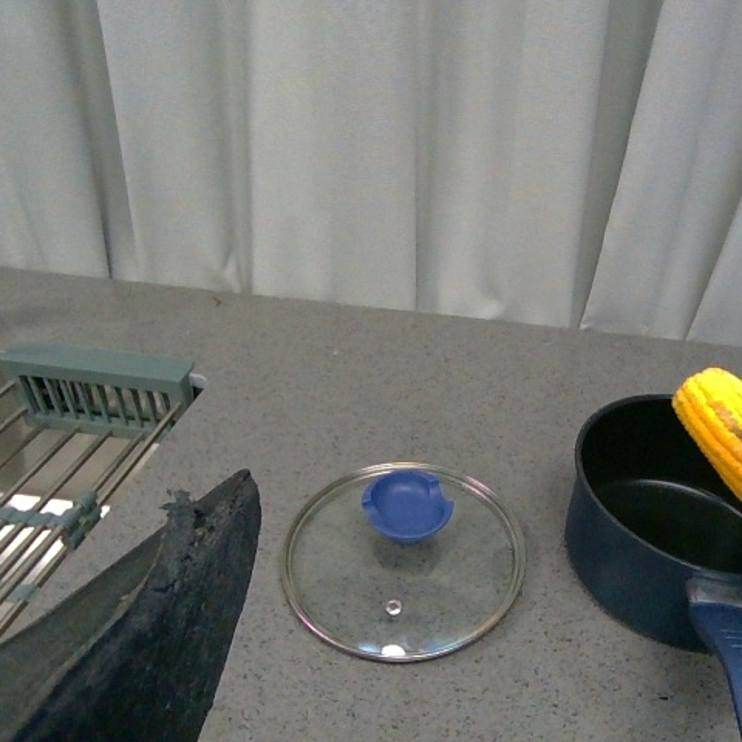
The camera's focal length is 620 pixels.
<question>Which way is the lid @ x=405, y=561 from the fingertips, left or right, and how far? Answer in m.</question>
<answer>0.044 m to the left, roughly.</answer>
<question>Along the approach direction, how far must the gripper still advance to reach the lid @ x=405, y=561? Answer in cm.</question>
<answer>Approximately 23.1 cm.</answer>
